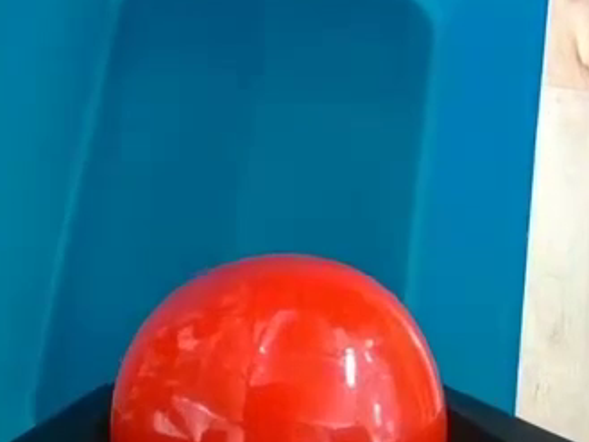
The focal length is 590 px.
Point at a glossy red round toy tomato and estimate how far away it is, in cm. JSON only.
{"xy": [281, 421], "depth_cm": 8.0}
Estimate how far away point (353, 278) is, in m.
0.092
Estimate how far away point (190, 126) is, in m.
0.188
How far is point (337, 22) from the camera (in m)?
0.187
